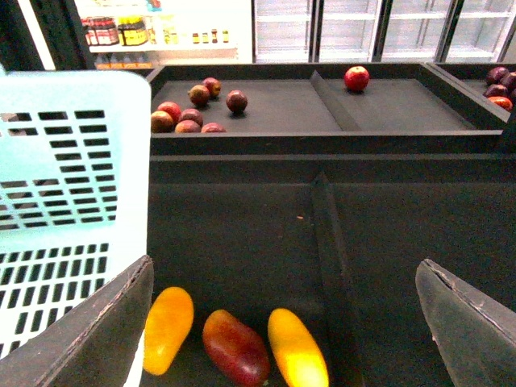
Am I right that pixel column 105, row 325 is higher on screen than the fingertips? No
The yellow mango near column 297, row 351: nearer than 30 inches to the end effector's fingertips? Yes
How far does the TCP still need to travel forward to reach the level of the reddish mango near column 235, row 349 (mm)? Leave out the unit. 188
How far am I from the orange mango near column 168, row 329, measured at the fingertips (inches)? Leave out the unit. 15.3
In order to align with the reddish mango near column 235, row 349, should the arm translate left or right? left
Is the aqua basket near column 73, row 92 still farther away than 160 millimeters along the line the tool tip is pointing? Yes
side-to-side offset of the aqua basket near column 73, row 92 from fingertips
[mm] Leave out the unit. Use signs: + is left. 172
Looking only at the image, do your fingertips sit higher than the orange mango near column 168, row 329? Yes
